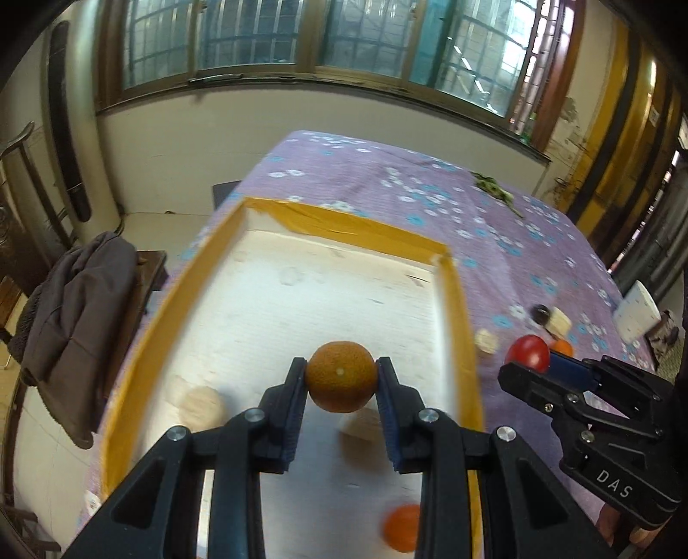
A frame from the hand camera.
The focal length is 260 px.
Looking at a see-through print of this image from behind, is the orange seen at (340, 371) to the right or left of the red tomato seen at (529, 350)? Right.
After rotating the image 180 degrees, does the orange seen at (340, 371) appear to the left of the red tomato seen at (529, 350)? No.
